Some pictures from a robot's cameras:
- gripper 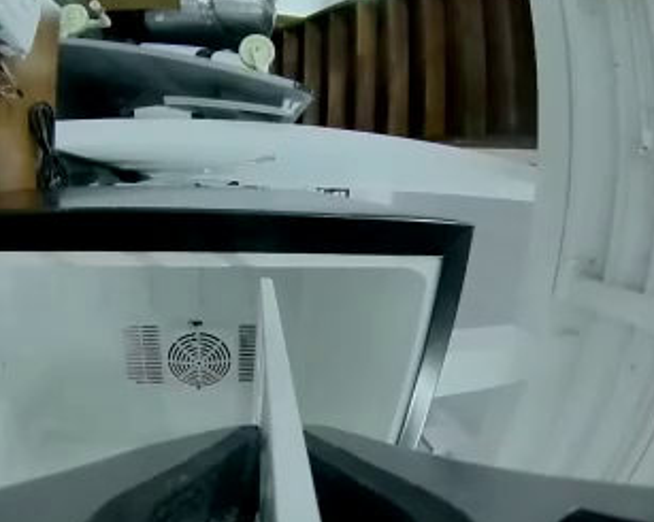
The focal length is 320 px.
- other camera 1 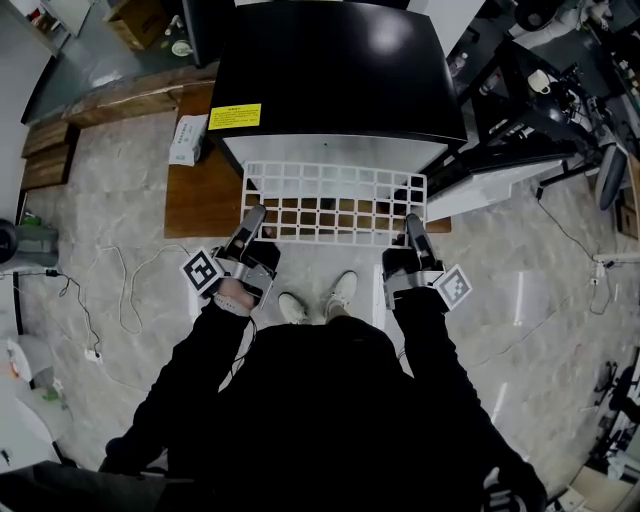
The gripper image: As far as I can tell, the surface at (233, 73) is 100 centimeters from the camera.
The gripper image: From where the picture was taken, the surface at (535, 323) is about 166 centimeters away.
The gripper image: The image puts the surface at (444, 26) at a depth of 205 centimeters.
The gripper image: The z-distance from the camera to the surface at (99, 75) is 99 centimeters.
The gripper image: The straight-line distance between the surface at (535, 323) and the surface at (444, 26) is 205 centimeters.
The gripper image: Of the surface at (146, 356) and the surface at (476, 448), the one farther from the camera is the surface at (476, 448).
